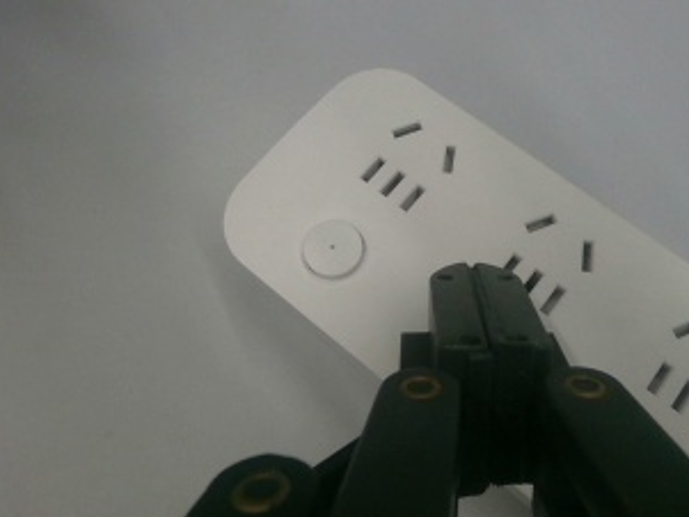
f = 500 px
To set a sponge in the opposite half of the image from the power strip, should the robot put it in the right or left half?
Left

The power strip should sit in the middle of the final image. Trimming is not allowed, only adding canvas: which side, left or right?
Right

